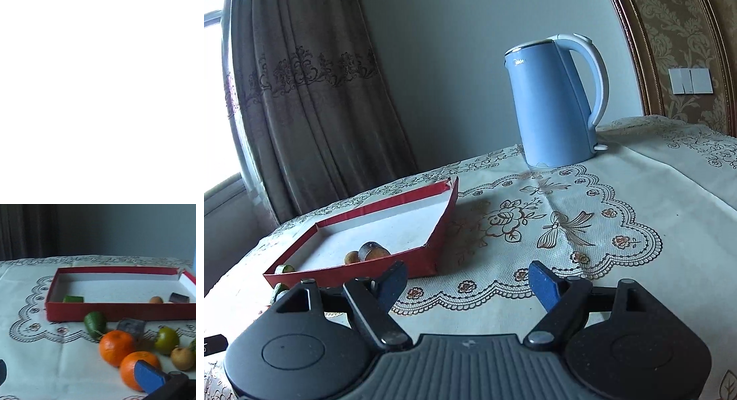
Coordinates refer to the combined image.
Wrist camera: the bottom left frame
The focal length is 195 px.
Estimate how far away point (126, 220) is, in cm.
112.0
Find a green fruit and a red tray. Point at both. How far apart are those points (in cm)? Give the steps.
Green fruit: at (94, 323), depth ~ 26.0 cm
Red tray: at (128, 312), depth ~ 29.0 cm
Difference in the image plane ~ 5.8 cm
Depth difference = 29.0 - 26.0 = 3.0 cm
Total distance = sqrt(difference in the image plane**2 + depth difference**2) = sqrt(5.8**2 + 3.0**2) = 6.5 cm
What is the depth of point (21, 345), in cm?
26.1
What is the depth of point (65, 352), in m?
0.245
